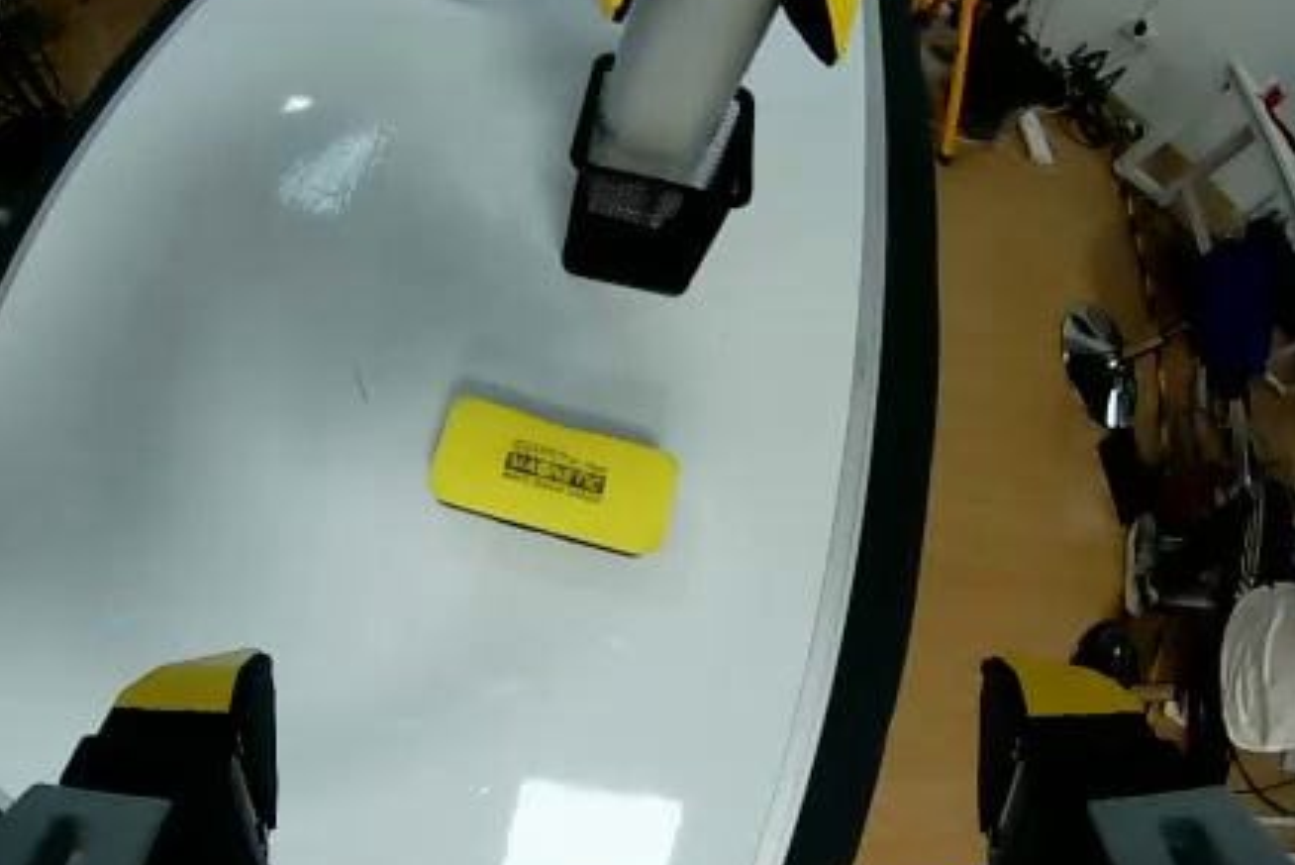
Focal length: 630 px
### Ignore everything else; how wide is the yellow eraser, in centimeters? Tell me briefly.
The width across the yellow eraser works out to 4.7 cm.

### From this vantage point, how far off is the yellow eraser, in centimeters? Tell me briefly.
The yellow eraser appears at a camera distance of 27.5 cm.

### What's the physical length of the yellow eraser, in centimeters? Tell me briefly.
Physically, the yellow eraser is about 10.8 cm in length.

